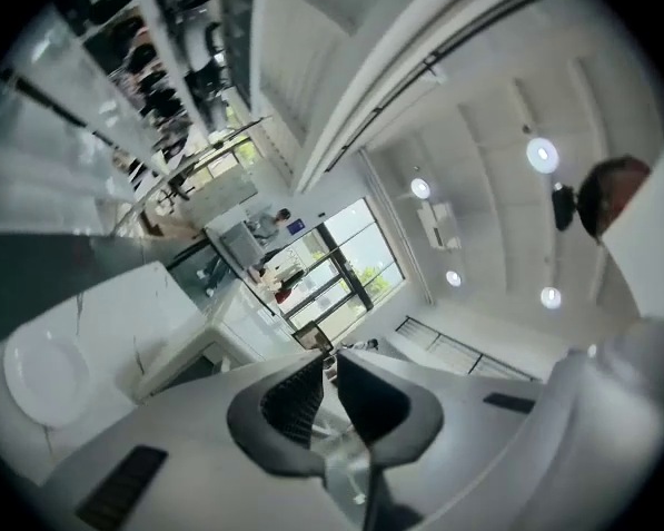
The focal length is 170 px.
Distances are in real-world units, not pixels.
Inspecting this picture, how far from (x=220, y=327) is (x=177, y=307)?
0.466 meters

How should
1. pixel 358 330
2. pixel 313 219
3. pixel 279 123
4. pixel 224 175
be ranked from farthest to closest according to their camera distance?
pixel 358 330 > pixel 313 219 > pixel 224 175 > pixel 279 123

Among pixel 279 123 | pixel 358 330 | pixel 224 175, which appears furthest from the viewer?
pixel 358 330

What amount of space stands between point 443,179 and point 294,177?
14.005 ft

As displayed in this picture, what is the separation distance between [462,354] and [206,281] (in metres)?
6.677

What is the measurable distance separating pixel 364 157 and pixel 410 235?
10.365 ft

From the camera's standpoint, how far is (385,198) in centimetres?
531.7

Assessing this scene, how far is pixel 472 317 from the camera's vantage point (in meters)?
4.770

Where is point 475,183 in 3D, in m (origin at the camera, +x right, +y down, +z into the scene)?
(3.842, -2.200, 3.463)

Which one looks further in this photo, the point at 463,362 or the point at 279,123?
the point at 463,362

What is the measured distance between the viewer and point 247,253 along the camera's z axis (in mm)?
1685

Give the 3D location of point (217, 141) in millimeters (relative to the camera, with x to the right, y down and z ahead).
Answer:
(-980, -1072, 1083)

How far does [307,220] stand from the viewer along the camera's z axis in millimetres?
4956

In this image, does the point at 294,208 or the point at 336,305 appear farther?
the point at 336,305

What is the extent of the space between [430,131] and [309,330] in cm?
562.8

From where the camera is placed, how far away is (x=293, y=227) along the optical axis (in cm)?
480.2

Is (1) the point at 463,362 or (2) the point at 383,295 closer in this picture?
(1) the point at 463,362

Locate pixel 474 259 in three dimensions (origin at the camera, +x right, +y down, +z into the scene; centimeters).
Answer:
(483.6, -19.4, 476.5)

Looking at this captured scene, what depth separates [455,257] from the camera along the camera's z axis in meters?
5.386

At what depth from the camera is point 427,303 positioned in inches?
257.66

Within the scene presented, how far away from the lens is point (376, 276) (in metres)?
6.280

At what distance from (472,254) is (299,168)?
5.830 meters

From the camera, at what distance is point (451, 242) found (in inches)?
184.34
